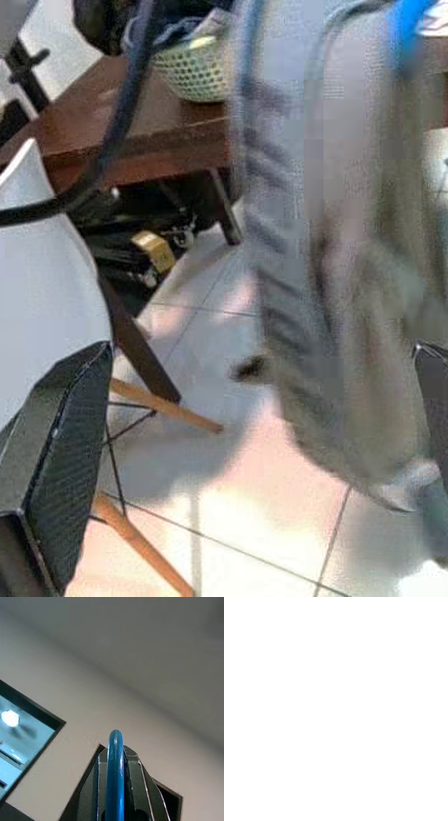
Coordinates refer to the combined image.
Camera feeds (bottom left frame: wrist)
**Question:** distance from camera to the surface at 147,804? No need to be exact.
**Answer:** 7 centimeters

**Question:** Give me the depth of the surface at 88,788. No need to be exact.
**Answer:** 8 centimeters

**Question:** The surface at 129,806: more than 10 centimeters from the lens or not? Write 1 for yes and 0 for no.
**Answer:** 0

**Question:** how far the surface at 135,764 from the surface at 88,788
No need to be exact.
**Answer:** 2 centimeters

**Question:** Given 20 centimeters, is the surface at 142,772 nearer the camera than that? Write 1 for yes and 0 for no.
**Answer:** 1

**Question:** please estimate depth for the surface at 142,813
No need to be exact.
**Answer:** 7 centimeters

